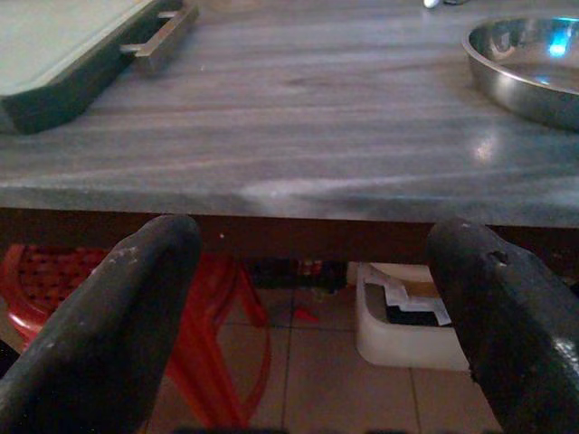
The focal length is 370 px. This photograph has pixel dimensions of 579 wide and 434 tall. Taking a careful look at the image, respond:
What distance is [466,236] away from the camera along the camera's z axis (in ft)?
0.28

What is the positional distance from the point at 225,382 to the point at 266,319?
31.0 cm

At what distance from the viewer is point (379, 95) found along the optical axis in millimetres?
243

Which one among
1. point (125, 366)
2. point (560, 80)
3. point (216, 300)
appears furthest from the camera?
point (216, 300)

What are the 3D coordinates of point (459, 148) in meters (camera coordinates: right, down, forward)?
(0.088, -0.037, 0.197)

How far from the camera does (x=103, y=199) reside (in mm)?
183

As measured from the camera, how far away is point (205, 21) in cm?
37.1

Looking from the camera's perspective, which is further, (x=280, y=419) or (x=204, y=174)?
(x=280, y=419)

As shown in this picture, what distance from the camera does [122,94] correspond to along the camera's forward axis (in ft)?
0.83

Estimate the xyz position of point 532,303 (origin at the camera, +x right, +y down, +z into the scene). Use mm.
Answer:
(41, 15, 63)

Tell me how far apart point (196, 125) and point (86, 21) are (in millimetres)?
179

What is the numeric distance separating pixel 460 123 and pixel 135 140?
0.623 feet

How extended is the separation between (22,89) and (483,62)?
0.887ft

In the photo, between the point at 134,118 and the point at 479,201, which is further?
the point at 134,118

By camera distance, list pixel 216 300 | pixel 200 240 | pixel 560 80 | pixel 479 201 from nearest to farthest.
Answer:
1. pixel 200 240
2. pixel 479 201
3. pixel 560 80
4. pixel 216 300

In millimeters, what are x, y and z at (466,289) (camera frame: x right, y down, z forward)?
(38, 16, 81)

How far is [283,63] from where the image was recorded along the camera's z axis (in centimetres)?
28.7

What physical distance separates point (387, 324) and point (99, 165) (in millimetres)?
596

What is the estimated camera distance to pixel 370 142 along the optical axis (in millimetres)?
203

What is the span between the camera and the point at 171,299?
8.0cm

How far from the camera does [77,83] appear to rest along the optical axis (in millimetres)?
231

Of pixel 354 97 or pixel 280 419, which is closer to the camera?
pixel 354 97

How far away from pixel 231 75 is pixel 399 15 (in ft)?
0.69
